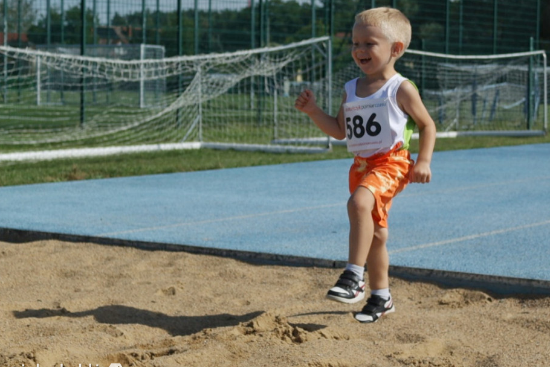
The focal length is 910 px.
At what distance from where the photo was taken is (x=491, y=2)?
967 inches

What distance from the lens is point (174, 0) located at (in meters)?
17.0

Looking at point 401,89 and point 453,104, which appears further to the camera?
point 453,104

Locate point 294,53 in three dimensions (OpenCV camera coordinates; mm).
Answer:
(398, -2636, 18331)

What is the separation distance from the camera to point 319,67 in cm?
1996

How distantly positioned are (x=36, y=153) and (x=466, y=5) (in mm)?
14714

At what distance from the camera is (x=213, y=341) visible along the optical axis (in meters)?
3.60

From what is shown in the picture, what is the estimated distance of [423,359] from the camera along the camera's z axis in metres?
3.37

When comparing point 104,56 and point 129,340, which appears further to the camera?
point 104,56

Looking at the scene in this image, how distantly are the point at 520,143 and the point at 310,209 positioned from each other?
10.4 metres

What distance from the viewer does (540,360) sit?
11.1 ft

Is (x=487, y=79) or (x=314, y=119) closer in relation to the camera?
(x=314, y=119)

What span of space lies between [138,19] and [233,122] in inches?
139

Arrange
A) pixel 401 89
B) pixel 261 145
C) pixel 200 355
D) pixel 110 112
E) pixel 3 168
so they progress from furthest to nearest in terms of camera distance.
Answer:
1. pixel 110 112
2. pixel 261 145
3. pixel 3 168
4. pixel 401 89
5. pixel 200 355

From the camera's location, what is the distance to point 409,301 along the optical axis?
4.44m

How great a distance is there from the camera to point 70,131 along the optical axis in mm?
14706

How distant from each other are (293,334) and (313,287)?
1049 millimetres

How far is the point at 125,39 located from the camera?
21694 mm

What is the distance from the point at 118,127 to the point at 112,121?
2044mm

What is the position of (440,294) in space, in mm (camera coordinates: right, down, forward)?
(833, 557, 4552)

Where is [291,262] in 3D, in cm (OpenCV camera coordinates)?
(10, 46, 525)

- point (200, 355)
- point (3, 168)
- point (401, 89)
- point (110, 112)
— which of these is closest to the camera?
point (200, 355)

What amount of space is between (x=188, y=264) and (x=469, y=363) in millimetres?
2264
